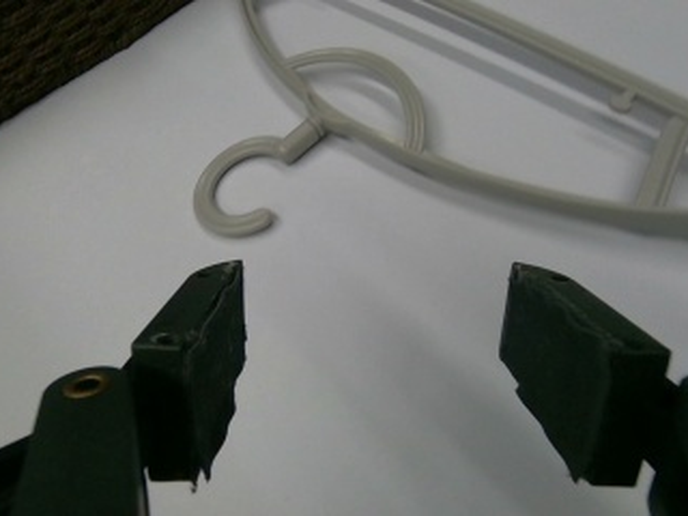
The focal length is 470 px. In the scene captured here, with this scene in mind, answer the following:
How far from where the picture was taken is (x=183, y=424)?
0.229 feet

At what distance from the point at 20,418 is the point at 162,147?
6.60 inches

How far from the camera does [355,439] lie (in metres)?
0.176

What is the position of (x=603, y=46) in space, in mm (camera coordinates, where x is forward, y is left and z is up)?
(257, -141, 115)

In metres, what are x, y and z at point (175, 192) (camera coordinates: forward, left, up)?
(0.266, 0.097, 0.038)

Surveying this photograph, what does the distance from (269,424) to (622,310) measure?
0.144m

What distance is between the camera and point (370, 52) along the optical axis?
0.265 meters

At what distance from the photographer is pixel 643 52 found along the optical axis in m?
0.249

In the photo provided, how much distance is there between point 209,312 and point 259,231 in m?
0.161

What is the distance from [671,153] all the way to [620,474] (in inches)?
6.95

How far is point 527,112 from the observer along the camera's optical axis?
0.243 m

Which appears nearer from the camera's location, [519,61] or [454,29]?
[519,61]

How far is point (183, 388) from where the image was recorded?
69 mm

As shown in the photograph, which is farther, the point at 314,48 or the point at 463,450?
the point at 314,48

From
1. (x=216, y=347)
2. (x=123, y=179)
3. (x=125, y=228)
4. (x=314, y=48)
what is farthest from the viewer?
(x=314, y=48)

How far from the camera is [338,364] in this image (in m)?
0.193

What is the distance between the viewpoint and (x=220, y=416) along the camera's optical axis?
81 millimetres

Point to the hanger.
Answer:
[517,138]
